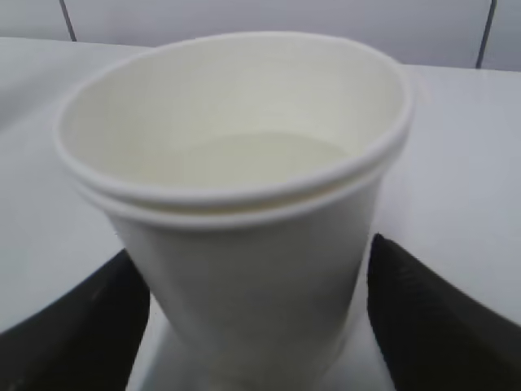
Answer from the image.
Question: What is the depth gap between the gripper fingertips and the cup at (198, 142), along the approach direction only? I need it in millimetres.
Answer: 21

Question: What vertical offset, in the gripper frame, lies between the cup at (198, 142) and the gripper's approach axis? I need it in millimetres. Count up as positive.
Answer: 32

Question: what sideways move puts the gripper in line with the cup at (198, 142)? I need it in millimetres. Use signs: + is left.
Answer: 19

